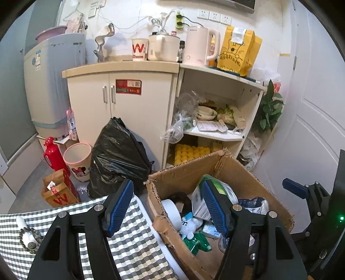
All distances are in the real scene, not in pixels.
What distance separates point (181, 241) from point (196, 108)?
75.0 centimetres

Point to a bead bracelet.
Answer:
[30, 239]

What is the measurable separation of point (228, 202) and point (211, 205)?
15mm

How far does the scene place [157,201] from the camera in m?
0.20

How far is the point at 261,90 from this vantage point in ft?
1.80

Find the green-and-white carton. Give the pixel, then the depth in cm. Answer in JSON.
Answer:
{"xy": [199, 202], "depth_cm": 27.4}

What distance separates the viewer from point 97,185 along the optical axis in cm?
70.6

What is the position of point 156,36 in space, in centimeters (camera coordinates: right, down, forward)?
(-4.9, -50.8, 44.8)

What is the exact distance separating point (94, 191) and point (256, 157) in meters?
1.25

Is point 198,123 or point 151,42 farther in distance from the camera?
point 198,123

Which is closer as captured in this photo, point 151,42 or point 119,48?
point 151,42

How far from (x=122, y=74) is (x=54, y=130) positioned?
0.69 meters

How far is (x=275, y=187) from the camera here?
2.259 feet

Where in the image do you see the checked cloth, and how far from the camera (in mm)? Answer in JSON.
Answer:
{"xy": [129, 247], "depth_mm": 205}

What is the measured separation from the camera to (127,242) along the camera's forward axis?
21.5 cm

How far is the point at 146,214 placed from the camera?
265mm

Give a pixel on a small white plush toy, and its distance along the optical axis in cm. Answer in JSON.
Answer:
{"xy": [190, 226], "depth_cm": 26.2}

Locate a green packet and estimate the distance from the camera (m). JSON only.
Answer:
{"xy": [197, 244], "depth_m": 0.240}

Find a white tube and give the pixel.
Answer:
(21, 224)

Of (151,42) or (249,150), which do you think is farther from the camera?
(249,150)

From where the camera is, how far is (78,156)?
842 millimetres

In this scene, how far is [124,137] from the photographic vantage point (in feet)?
2.16

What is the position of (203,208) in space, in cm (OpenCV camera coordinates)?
(8.1, 13.4, 26.7)
